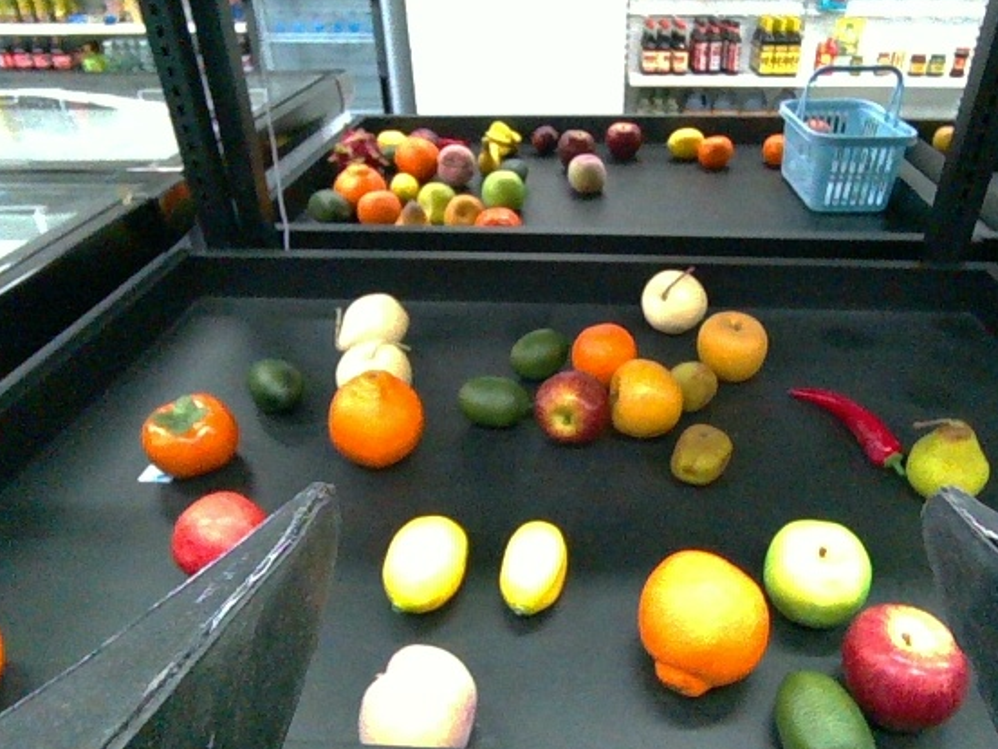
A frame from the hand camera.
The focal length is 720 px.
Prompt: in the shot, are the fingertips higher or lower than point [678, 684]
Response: The fingertips are higher in the shot.

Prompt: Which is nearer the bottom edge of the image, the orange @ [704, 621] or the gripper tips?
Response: The orange @ [704, 621] is nearer the bottom of the image than the gripper tips.

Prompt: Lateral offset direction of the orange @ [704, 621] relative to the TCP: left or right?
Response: Right, as far as I can tell.

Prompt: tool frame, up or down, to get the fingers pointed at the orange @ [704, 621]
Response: The gripper should go down.

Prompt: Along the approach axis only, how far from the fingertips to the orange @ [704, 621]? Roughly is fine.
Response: 11 inches forward.

